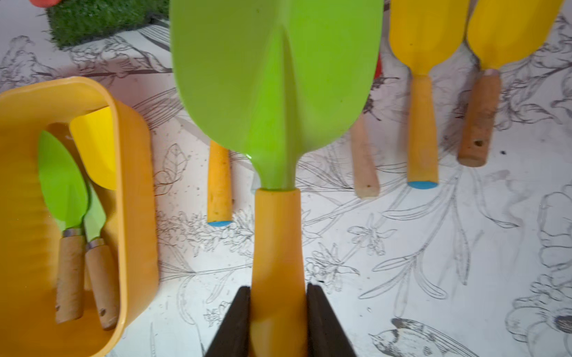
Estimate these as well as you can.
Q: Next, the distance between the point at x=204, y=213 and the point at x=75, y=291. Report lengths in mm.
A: 150 mm
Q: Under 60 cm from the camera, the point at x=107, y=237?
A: yes
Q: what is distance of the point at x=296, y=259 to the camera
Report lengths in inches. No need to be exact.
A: 3 in
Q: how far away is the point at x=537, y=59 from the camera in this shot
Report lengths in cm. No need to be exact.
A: 23 cm
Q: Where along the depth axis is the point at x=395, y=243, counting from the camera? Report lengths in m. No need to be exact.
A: 0.24 m
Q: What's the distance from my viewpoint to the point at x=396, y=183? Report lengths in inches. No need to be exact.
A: 10 in
